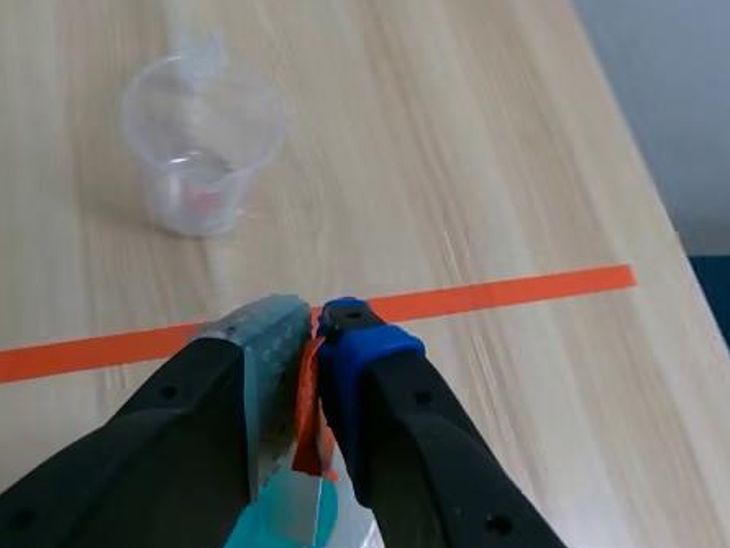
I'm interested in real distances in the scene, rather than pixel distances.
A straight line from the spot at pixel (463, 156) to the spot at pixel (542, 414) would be 21.8 centimeters long.
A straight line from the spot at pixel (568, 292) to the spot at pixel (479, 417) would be 13.3 centimeters long.
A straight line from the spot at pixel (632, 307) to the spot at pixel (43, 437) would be 43.6 centimeters long.
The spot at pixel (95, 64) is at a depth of 48.4 centimeters.
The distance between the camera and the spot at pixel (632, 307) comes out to 51.7 centimeters.
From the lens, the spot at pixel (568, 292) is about 50.6 centimeters away.
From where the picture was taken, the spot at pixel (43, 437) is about 37.0 centimeters away.
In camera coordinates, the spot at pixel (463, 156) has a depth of 53.6 centimeters.
